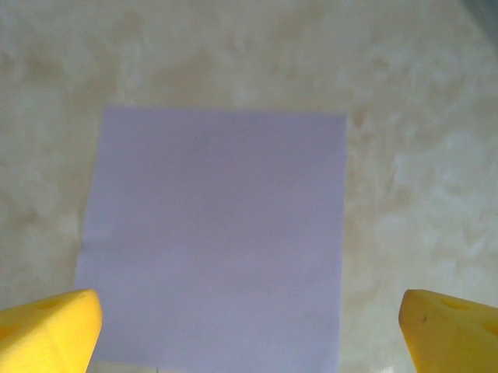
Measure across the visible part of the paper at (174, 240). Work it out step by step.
True size ≈ 19.5 cm
Edge pixels: (83, 237), (340, 246)
Apparent size = √((340 - 83)² + (246 - 237)²) = 257 px
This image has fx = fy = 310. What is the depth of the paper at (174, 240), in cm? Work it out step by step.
Distance from the camera = focal length · true size / apparent size = 310 · 19.5 / 257 = 23.5 cm
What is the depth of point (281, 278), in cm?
21.7
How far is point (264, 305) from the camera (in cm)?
21.5
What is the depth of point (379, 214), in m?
0.218
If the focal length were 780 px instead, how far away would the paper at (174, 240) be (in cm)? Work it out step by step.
Distance from the camera = focal length · true size / apparent size = 780 · 19.5 / 257 = 59.2 cm
